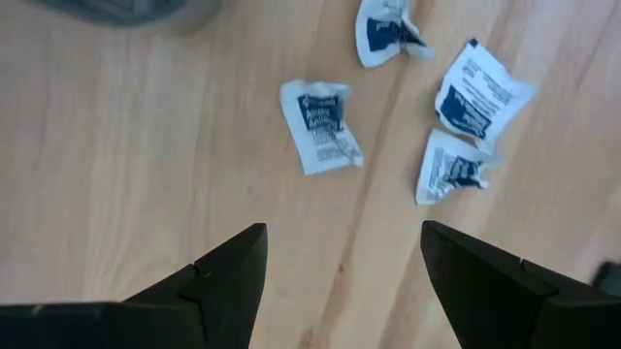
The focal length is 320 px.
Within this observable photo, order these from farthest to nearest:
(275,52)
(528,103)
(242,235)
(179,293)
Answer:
(528,103)
(275,52)
(242,235)
(179,293)

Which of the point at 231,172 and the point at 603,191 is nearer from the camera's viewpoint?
the point at 231,172

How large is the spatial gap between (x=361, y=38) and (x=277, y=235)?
112 mm

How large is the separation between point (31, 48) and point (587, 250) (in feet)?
1.155

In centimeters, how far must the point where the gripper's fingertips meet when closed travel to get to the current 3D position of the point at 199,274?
5.4

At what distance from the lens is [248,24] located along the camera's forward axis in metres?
0.143

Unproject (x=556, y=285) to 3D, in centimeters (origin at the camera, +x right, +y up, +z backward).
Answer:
(4.8, -2.1, -6.1)

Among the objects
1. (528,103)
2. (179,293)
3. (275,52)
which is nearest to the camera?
(179,293)

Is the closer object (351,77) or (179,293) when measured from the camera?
(179,293)

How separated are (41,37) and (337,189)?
0.492 ft

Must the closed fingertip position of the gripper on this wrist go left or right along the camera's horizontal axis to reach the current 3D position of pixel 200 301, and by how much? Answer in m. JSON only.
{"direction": "left", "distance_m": 0.031}

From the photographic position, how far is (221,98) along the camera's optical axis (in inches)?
5.92

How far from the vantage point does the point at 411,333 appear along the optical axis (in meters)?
0.220

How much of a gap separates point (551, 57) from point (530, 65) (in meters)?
0.014

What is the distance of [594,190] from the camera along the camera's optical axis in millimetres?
213

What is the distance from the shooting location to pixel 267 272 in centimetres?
18.4

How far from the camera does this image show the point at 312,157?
16.7 centimetres

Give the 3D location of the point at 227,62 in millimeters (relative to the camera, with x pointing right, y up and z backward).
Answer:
(-40, 54, -146)

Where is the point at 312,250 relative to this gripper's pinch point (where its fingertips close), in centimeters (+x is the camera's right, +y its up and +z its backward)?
(-1.0, -2.4, -7.5)

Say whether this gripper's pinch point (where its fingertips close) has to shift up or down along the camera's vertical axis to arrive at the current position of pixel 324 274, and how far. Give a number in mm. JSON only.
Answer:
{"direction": "down", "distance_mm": 40}

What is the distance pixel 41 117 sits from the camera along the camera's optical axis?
0.453ft

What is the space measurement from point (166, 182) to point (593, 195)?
10.76 inches

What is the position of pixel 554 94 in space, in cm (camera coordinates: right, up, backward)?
(14.4, 5.0, -18.6)

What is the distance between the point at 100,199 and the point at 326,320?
0.148 m

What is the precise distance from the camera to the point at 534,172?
7.83 inches

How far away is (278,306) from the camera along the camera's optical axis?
193 mm

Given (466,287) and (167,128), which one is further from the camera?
(167,128)
